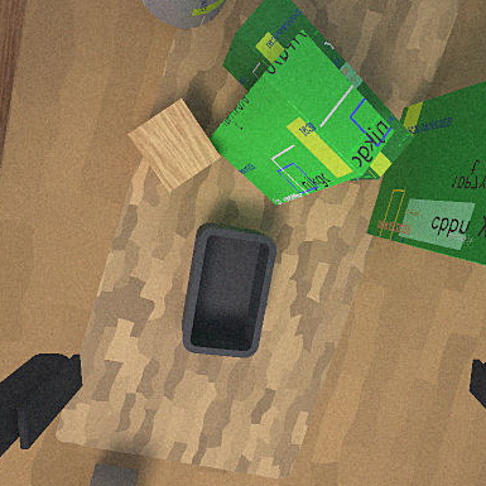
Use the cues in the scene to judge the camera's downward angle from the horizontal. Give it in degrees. 78
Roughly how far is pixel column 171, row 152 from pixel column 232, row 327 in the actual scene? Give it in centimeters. 14.7
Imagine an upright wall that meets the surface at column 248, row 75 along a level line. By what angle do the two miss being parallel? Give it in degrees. 0
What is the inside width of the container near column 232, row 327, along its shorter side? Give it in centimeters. 4.6
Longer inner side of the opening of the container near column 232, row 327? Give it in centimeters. 8.2
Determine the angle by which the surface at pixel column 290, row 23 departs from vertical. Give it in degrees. 90
